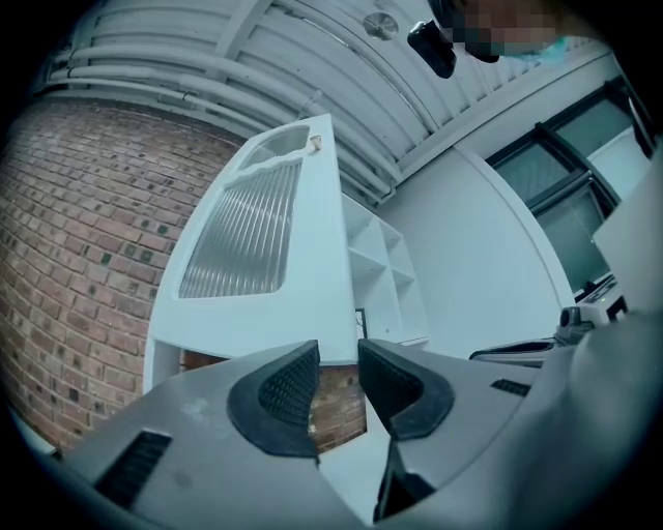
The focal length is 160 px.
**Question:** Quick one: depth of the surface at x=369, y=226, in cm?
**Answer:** It's about 84.0 cm away.

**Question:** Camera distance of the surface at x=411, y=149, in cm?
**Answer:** About 132.7 cm.

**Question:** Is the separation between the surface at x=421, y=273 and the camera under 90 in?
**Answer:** Yes.

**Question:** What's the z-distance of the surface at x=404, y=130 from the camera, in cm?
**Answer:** The camera is 116.7 cm from the surface at x=404, y=130.

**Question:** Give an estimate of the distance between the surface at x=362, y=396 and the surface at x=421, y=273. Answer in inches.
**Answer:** About 37.8 in.

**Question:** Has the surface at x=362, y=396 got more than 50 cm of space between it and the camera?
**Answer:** Yes.

